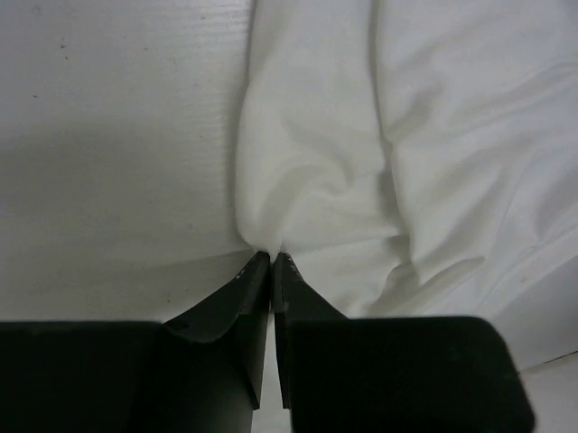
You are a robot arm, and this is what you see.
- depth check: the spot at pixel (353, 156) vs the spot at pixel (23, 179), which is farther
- the spot at pixel (353, 156)
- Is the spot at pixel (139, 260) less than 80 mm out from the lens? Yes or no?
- no
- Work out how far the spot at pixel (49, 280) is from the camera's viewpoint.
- 131 mm
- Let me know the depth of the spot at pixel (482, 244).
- 169 mm
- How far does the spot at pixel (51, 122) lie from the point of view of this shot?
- 114 mm
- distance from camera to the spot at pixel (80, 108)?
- 115 mm
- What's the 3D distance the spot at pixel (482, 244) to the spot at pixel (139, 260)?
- 156 mm
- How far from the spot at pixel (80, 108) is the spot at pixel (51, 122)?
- 10 mm
